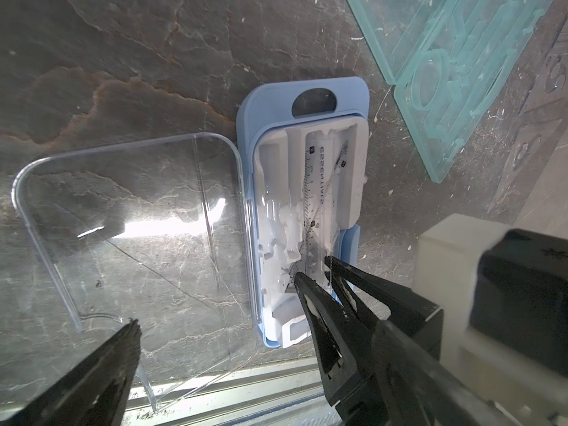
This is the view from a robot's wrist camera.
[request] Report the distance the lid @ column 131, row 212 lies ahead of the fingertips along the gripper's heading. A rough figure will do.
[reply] 5 cm
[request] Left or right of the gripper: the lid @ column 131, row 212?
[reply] Left
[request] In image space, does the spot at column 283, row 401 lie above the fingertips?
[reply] No
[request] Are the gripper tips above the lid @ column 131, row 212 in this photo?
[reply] No
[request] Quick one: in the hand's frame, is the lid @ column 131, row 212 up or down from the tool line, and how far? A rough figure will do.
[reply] 3 cm up
